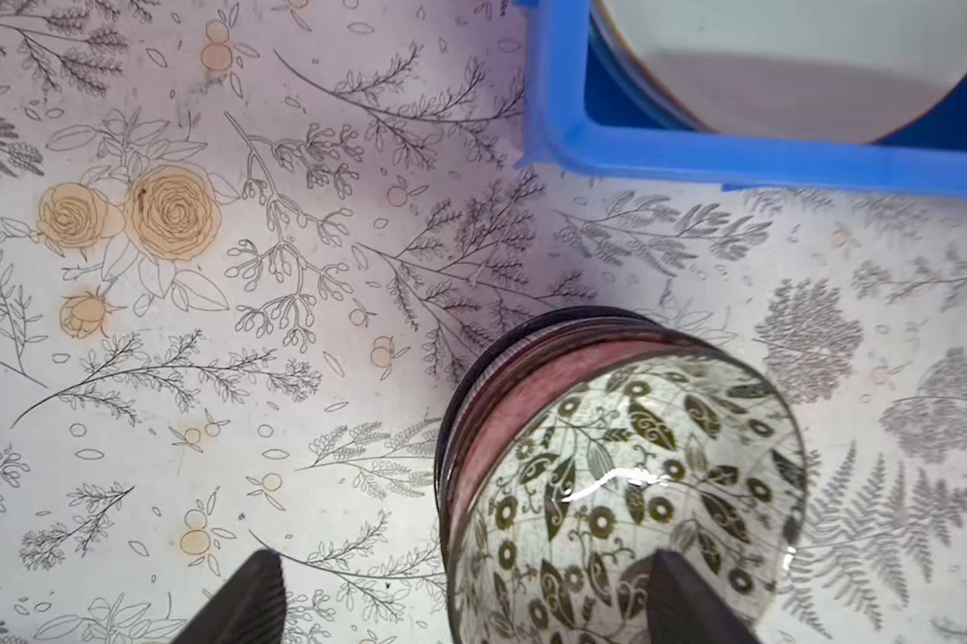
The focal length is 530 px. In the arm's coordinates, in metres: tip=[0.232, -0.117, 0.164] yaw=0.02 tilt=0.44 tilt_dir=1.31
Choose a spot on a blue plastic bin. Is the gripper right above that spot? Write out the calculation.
Blue plastic bin: at (964, 170)
Going straight down, the gripper lands at: (418, 375)
Error right in the image ~ 0.166 m
Error up in the image ~ 0.079 m
Image right, in the arm's axes = (cos(yaw), sin(yaw)) = (cos(0.02), sin(0.02)) = (1.000, 0.020)
Image up, in the arm's axes = (-sin(yaw), cos(yaw)) = (-0.020, 1.000)
Move = error right * image right + error up * image up = 0.166 * (1.000, 0.020) + 0.079 * (-0.020, 1.000) = (0.164, 0.082) m
Target = tip + move = (0.232, -0.117) + (0.164, 0.082) = (0.396, -0.035) m
Distance to move = sqrt(0.164**2 + 0.082**2) = 0.183 m
Lined up (within 0.02 m)? 0.183 >= 0.02, so no
